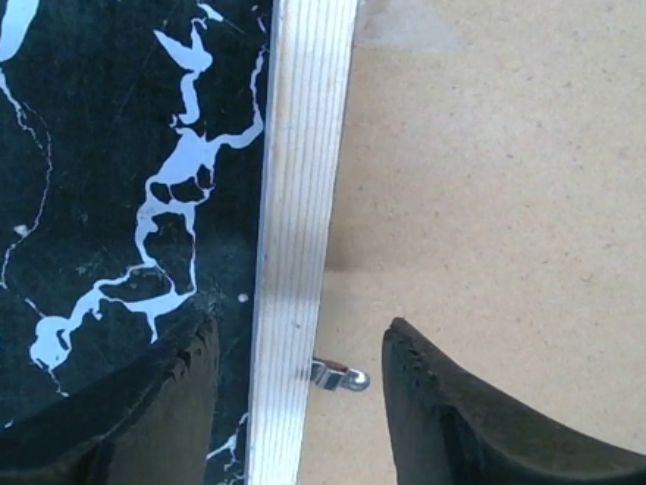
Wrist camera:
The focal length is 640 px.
(1) I need the approach-axis distance from the fingertips to the small metal clip @ 334,378.
Solution: 0.009 m
(2) What's the lateral misalignment of the small metal clip @ 334,378 relative to the jaws?
Solution: right: 0.010 m
